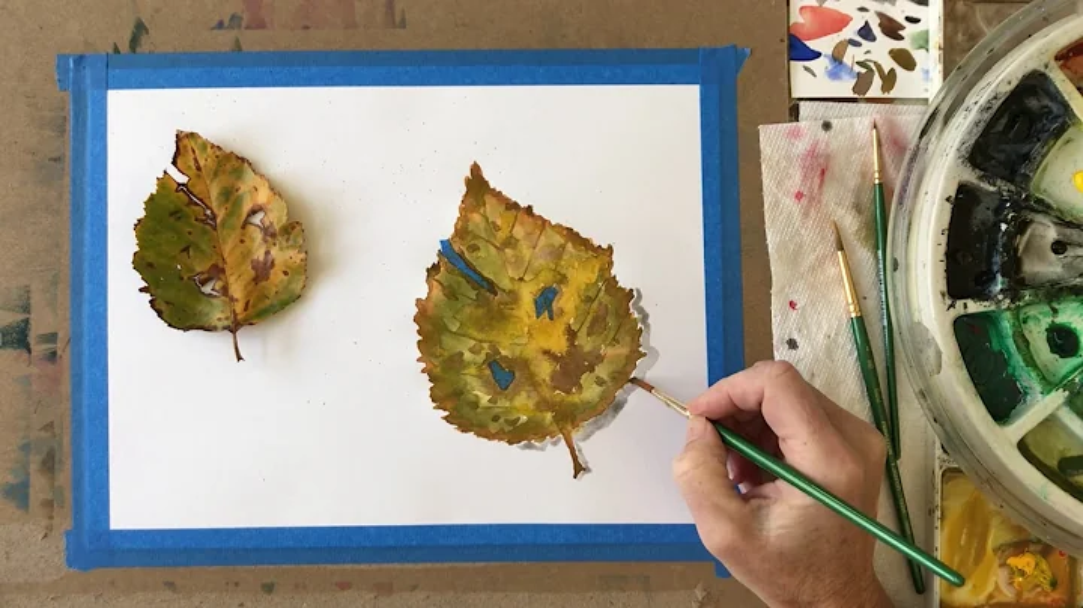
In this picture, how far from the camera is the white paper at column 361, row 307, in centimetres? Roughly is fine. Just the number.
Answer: 54
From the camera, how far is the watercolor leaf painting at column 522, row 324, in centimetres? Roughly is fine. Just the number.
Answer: 53
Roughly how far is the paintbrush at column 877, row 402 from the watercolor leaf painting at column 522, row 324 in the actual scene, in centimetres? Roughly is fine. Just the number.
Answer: 18
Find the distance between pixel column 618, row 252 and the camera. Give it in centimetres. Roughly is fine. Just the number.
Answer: 54
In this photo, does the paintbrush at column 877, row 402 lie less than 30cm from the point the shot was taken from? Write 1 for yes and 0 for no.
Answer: 0
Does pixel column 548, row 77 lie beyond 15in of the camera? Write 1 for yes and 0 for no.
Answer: 1
